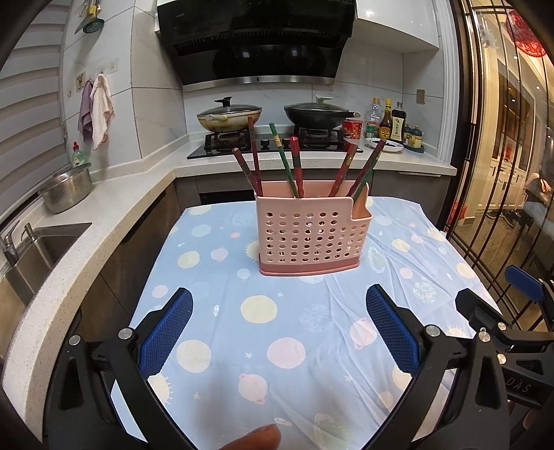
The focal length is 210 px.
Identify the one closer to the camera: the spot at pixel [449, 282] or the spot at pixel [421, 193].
spot at pixel [449, 282]
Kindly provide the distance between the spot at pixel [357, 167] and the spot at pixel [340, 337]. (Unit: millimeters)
680
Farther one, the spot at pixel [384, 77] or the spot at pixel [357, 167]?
spot at pixel [384, 77]
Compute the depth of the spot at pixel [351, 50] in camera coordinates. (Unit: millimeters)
941
